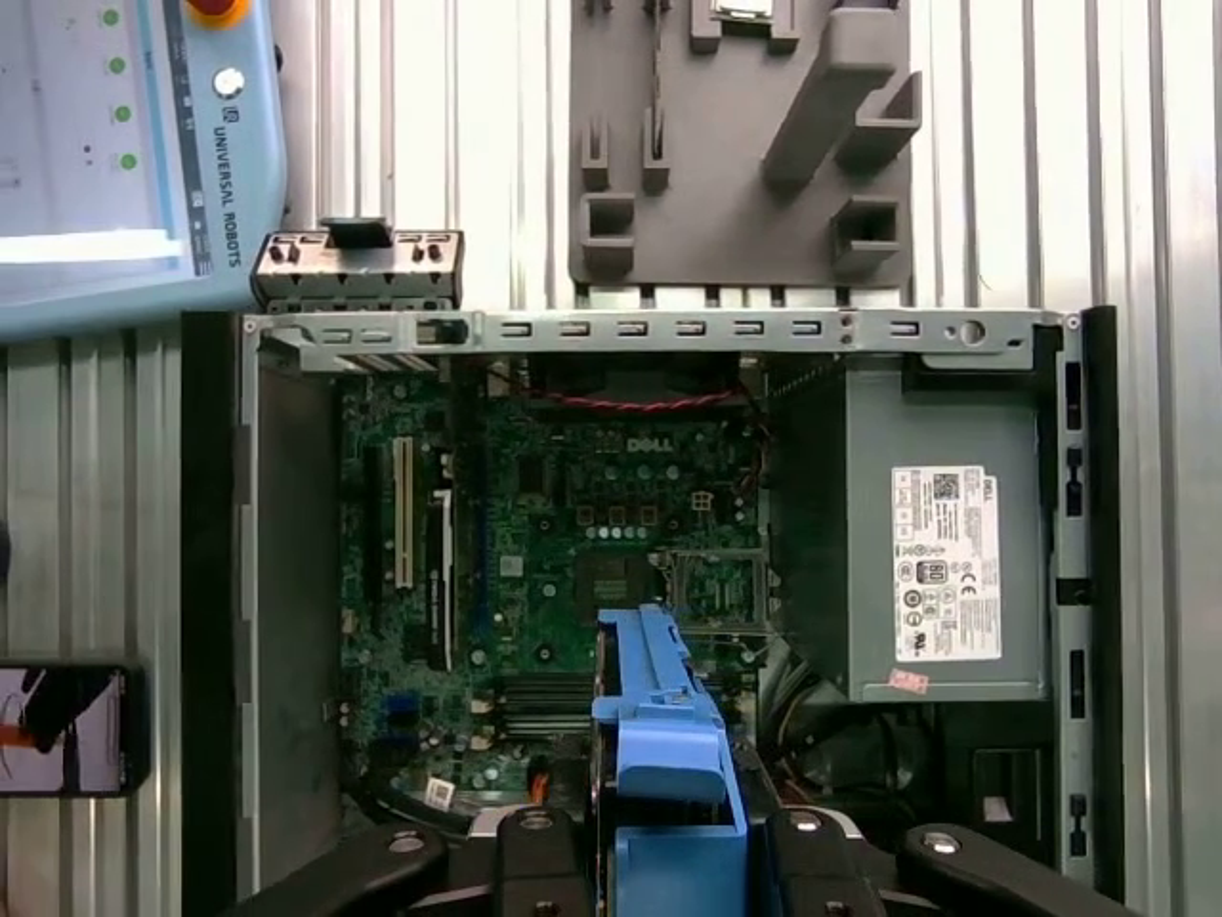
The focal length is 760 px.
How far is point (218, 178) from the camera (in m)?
0.421
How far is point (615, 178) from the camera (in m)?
0.452
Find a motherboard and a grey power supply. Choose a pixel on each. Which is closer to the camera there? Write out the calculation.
Motherboard: at (575, 554), depth ≈ 44.0 cm
Grey power supply: at (946, 554), depth ≈ 30.0 cm
Compare the depths: 30.0 < 44.0
Closer: grey power supply
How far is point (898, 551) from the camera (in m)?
0.300
